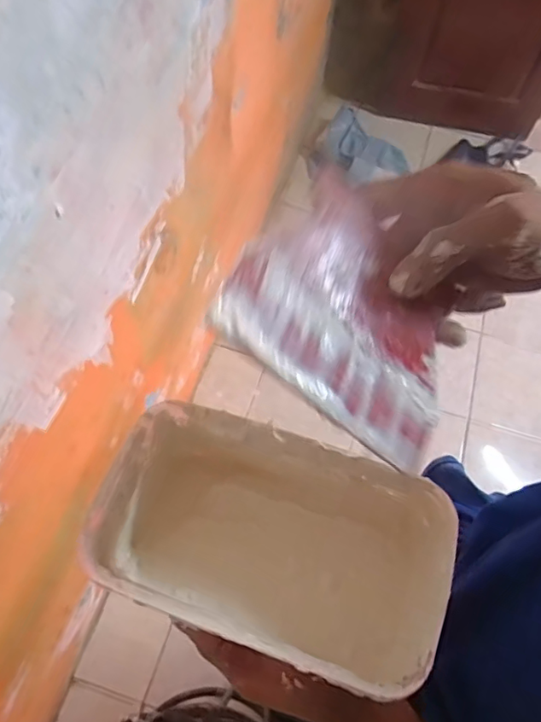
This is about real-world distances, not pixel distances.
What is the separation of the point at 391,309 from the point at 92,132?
0.470 meters

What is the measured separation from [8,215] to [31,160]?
0.058 meters

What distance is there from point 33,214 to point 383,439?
1.461 feet

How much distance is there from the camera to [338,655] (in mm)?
291

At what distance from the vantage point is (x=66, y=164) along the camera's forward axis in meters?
0.560

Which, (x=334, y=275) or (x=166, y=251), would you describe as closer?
(x=334, y=275)

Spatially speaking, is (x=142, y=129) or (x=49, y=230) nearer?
(x=49, y=230)

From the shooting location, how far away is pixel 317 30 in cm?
149.6

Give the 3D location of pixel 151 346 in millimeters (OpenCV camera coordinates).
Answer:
(-235, -29, 1046)

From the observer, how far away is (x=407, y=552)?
0.313m

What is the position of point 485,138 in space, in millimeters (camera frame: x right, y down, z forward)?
(802, -827, 1971)

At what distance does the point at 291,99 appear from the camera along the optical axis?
147.6cm

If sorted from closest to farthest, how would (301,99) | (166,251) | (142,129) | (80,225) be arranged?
(80,225) → (142,129) → (166,251) → (301,99)

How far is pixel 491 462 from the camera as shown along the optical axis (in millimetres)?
1476

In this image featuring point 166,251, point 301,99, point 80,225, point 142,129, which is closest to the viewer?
point 80,225

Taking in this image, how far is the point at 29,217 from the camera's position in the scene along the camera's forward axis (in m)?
0.522

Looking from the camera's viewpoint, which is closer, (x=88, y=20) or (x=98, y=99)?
(x=88, y=20)

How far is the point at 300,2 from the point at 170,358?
3.141ft

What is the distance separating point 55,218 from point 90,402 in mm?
335

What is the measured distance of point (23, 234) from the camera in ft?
1.697

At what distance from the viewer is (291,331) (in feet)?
0.729

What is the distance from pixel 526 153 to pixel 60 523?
2.043 meters

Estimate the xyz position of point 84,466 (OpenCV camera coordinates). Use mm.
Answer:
(-292, 166, 832)
